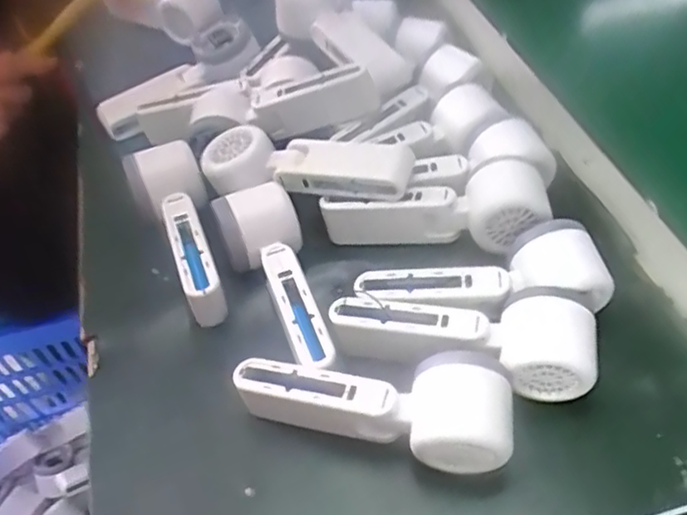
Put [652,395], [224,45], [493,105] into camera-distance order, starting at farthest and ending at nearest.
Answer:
[224,45] → [493,105] → [652,395]

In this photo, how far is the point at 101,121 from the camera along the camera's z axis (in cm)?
57.3

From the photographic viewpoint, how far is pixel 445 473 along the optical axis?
1.231 ft

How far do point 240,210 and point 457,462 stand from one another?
229 mm

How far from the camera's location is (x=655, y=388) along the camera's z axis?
40.1 cm

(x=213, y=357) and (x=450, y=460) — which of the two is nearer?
(x=450, y=460)

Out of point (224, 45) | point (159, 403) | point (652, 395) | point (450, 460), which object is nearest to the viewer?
point (450, 460)

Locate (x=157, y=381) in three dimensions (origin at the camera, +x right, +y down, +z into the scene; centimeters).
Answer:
(-12.9, 8.6, 45.1)

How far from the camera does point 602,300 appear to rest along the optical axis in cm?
41.9

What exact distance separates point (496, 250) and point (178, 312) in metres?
0.235

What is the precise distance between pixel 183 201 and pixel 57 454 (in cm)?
63.6

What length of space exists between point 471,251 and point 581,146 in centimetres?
17.2

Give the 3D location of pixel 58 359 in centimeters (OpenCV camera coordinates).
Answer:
(-38.4, 13.7, 88.1)

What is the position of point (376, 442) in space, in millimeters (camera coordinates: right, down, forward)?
(21, 114, 394)

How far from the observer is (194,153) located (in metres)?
0.521

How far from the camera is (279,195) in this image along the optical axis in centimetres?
45.7

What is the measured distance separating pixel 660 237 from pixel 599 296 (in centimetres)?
10.3

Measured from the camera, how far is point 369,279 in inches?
17.04

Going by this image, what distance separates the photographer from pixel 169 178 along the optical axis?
0.521 metres

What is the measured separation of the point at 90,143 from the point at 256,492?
37.1 cm

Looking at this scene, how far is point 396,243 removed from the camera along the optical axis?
1.598ft

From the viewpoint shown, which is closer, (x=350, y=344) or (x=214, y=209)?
(x=350, y=344)

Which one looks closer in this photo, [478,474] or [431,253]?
[478,474]
